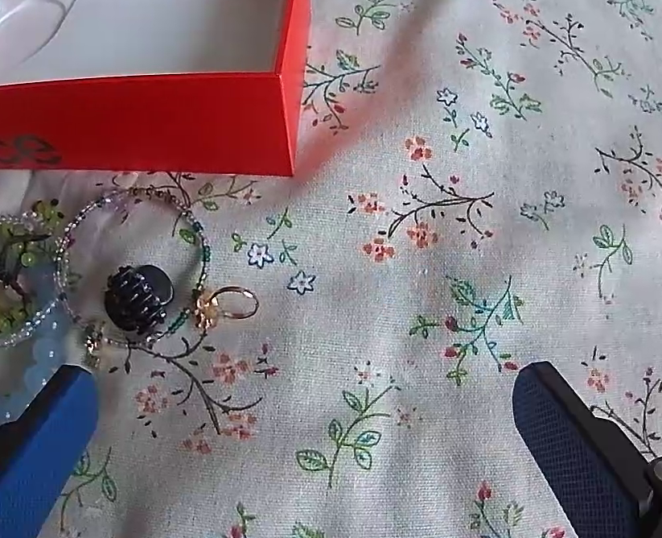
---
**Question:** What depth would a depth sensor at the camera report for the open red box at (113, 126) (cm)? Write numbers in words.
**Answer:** sixteen centimetres

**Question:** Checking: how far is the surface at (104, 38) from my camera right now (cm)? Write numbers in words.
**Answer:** seventeen centimetres

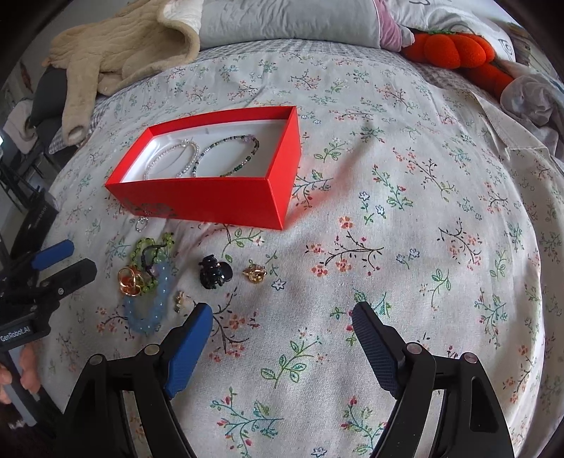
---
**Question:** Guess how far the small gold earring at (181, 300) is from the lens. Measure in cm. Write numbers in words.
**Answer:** fifteen centimetres

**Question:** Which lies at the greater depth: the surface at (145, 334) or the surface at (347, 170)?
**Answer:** the surface at (347, 170)

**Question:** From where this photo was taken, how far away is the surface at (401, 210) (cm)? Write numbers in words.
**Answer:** seventeen centimetres

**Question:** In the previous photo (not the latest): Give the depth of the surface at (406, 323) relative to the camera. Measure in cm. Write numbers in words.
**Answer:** seventeen centimetres

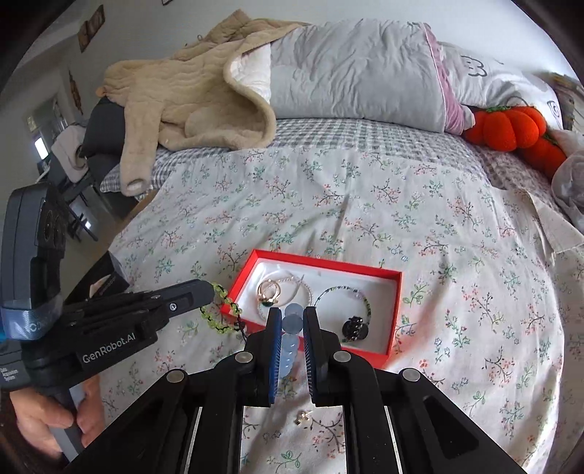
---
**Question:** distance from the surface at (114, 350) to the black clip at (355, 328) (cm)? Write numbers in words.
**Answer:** eighteen centimetres

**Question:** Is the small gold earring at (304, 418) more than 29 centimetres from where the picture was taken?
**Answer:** no

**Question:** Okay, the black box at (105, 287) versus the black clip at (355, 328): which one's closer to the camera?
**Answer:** the black clip

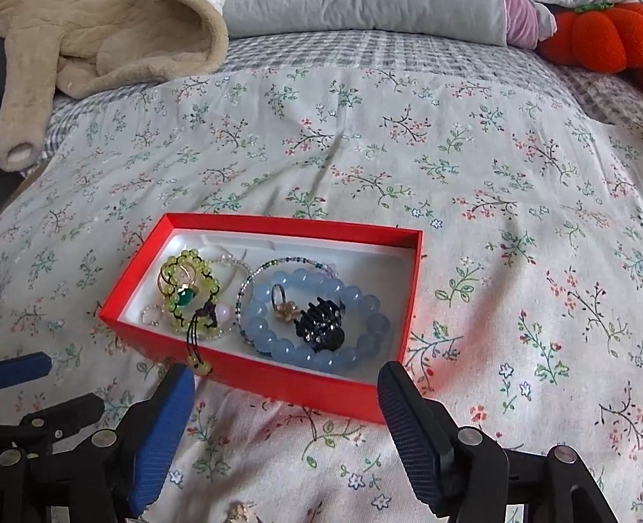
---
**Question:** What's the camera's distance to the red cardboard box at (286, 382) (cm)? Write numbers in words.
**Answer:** sixteen centimetres

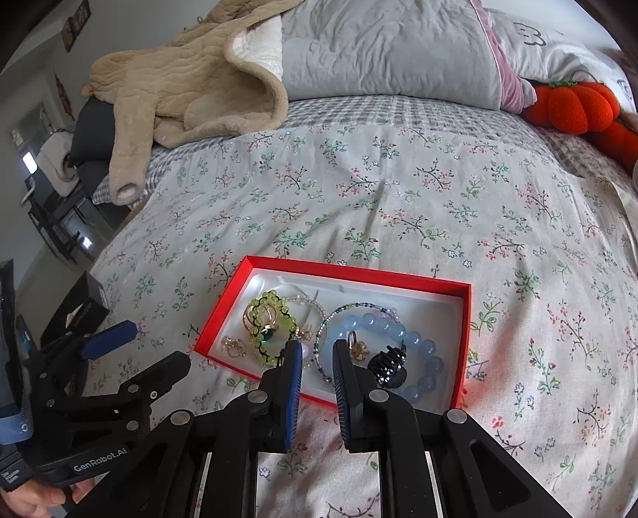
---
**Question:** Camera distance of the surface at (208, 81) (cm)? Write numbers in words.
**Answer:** sixty-six centimetres

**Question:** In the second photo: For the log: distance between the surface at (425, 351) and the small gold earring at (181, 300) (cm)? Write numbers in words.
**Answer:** sixteen centimetres

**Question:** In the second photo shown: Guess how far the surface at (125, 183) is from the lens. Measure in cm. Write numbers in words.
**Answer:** fifteen centimetres

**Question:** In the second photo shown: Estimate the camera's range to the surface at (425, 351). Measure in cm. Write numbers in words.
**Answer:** seven centimetres

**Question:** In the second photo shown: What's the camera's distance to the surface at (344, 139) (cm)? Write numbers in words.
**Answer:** twenty-one centimetres

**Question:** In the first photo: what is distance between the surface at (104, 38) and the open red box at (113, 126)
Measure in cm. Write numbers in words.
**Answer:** five centimetres

